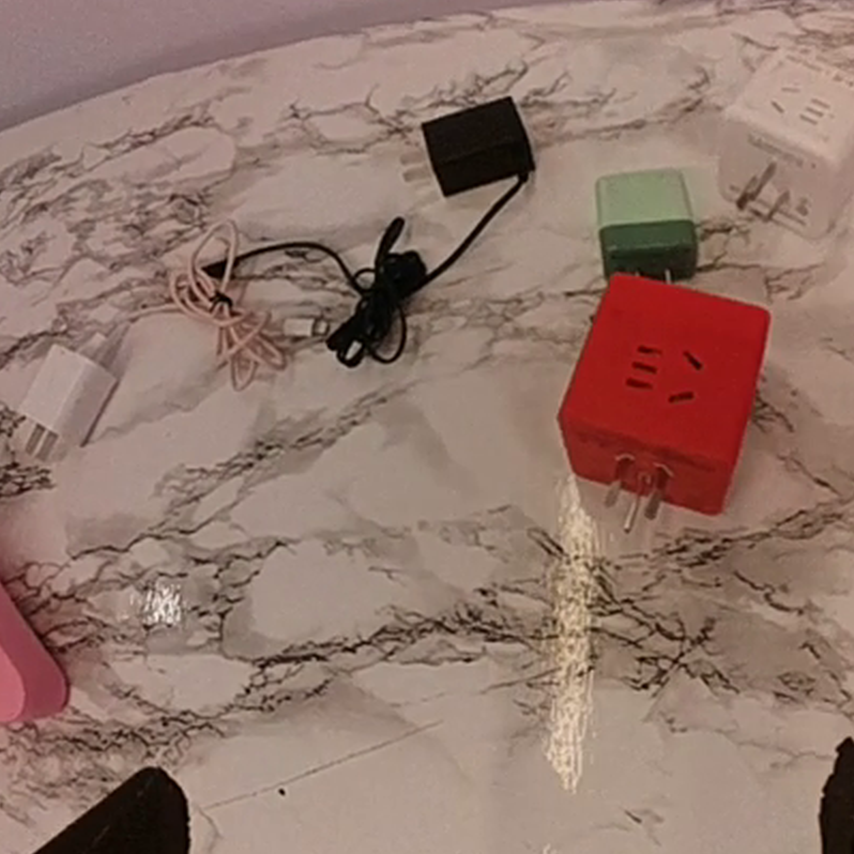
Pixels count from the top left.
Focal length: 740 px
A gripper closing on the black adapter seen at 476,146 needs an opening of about 4.7 centimetres.
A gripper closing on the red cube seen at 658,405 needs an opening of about 5.8 centimetres.
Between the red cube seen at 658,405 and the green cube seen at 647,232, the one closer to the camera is the red cube.
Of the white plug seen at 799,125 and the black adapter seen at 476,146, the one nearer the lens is the white plug.
